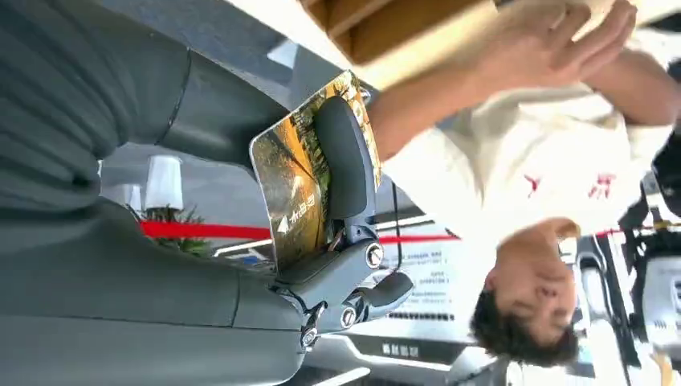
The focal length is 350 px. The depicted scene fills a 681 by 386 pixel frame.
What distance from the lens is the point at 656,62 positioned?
2.218 feet

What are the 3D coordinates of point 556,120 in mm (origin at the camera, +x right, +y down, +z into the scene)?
(452, -158, 722)

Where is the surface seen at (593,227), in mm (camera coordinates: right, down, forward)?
(594, 77, 812)

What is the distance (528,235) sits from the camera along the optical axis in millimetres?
758

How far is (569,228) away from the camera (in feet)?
2.620

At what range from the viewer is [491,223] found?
75.7 cm

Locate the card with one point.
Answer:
(301, 188)

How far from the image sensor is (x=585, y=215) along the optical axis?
790mm

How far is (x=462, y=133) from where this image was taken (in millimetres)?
748

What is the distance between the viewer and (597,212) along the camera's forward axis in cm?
79.2

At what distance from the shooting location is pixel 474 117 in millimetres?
745
